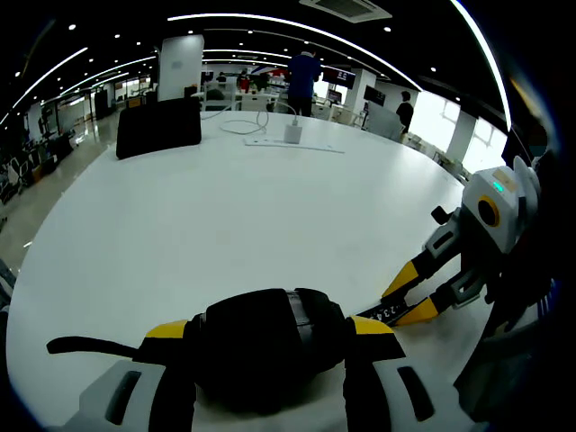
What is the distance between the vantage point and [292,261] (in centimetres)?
19.6

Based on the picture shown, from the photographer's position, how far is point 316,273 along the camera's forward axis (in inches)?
7.43

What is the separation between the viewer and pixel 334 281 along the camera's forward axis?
18.4 centimetres

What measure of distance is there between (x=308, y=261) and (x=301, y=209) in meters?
0.09

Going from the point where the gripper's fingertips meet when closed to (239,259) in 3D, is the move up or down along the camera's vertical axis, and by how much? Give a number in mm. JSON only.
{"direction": "up", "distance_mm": 26}

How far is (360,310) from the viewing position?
16.1 cm

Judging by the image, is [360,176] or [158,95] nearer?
[360,176]

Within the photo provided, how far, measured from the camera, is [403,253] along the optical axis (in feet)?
0.74

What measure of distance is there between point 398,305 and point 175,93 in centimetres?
515.6

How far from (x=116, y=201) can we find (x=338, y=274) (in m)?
0.34

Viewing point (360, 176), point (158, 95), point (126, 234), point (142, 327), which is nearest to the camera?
point (142, 327)

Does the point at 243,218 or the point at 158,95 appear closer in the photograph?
the point at 243,218

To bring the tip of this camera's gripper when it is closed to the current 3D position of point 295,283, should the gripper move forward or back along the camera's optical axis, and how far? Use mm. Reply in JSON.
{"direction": "forward", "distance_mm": 62}

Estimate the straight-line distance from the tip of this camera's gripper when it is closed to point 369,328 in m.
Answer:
0.06

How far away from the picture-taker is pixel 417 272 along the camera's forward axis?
154 millimetres

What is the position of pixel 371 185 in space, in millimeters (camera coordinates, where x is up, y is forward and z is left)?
(89, 363, -196)

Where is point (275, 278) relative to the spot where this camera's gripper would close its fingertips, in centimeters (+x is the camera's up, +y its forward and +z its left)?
(1.0, 6.3, 0.6)

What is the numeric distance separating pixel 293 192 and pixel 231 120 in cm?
54.3

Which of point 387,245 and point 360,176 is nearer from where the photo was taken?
point 387,245

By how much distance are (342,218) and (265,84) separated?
3.84 metres

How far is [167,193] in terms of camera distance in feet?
0.83

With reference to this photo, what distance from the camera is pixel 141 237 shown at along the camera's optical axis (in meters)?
0.19

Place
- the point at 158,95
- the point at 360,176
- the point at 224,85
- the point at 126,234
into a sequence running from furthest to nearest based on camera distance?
the point at 158,95 > the point at 224,85 > the point at 360,176 > the point at 126,234

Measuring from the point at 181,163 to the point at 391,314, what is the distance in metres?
0.41

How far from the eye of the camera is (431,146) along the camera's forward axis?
3712 millimetres

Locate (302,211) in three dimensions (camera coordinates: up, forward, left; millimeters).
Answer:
(23, 261, -33)

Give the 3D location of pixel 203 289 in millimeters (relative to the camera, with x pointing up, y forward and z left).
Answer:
(-56, 158, 68)
